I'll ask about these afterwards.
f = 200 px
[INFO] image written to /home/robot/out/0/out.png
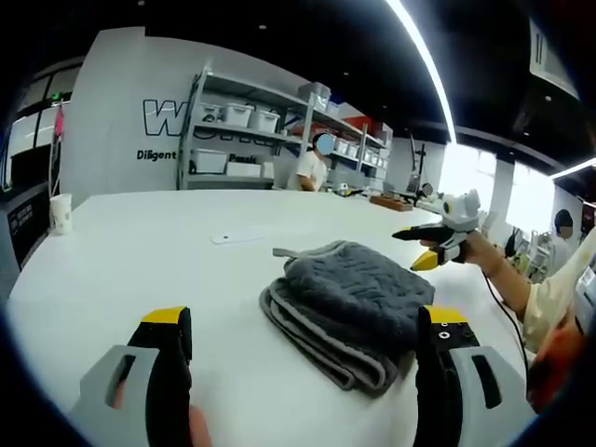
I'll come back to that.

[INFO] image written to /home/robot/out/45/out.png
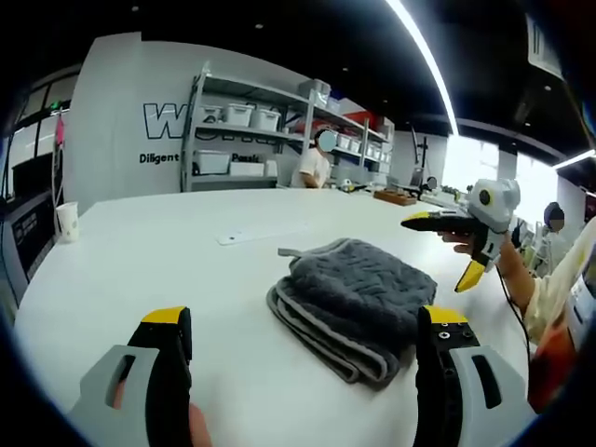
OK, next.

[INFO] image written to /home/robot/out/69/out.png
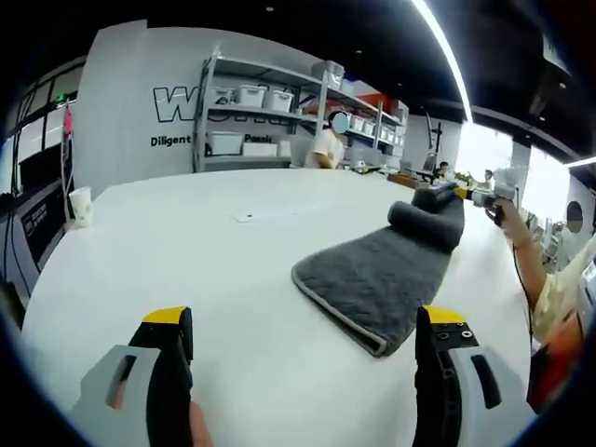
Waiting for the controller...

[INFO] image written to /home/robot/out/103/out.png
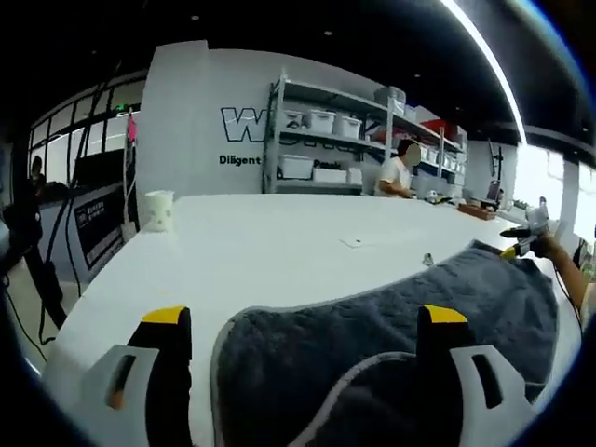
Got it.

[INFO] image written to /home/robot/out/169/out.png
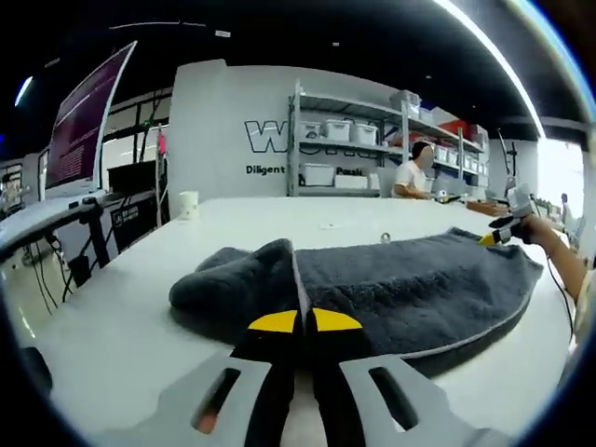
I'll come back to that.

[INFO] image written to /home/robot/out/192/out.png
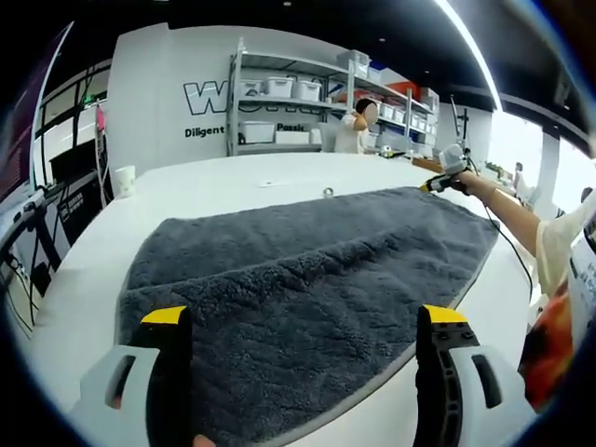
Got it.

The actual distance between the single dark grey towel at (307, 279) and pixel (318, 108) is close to 321.2 centimetres.
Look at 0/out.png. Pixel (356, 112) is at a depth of 435.3 centimetres.
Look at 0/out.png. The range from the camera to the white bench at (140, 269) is 21.6 centimetres.
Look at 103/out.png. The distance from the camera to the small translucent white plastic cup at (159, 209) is 35.0 centimetres.
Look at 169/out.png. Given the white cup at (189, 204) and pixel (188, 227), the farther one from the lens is the white cup at (189, 204).
